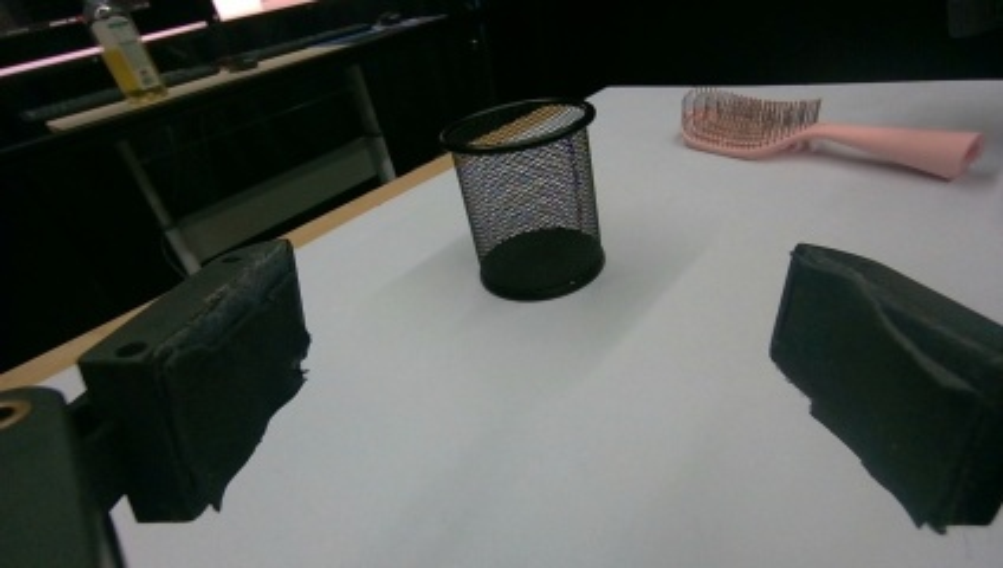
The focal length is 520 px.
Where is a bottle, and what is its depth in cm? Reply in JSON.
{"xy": [124, 53], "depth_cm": 104.9}
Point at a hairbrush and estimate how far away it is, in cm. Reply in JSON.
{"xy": [817, 131], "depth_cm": 40.1}
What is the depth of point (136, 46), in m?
1.061
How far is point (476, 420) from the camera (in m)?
0.241
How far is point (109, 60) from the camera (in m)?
1.059
